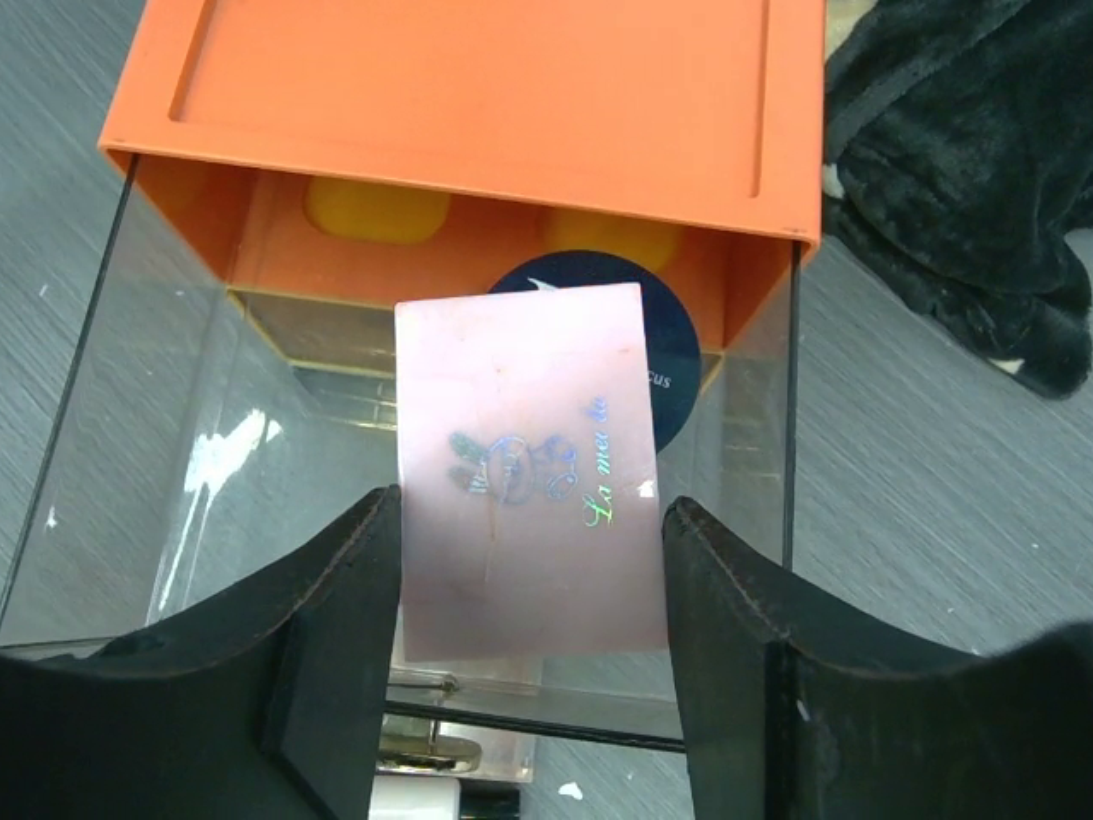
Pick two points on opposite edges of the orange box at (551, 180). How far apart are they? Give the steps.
True size: about 16.1 cm
Endpoints: (137, 180), (817, 180)
Size in the image = 817 - 137 = 680 px
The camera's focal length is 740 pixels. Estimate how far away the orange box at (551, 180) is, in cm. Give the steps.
Distance = focal length * true size / size in the image = 740 * 16.1 / 680 = 17.5 cm
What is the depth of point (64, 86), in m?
0.417
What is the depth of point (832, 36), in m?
0.308
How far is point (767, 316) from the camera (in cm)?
19.3
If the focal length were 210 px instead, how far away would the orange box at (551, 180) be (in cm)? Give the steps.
Distance = focal length * true size / size in the image = 210 * 16.1 / 680 = 5.0 cm
